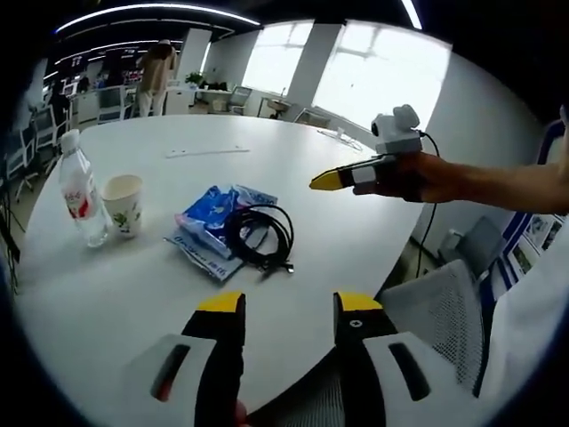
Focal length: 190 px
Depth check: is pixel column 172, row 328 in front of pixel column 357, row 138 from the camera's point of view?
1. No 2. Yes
2. Yes
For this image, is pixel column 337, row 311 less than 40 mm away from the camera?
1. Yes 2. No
2. No
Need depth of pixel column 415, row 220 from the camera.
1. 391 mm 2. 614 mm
2. 614 mm
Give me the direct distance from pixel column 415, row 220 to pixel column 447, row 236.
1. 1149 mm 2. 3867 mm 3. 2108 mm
1. 1149 mm
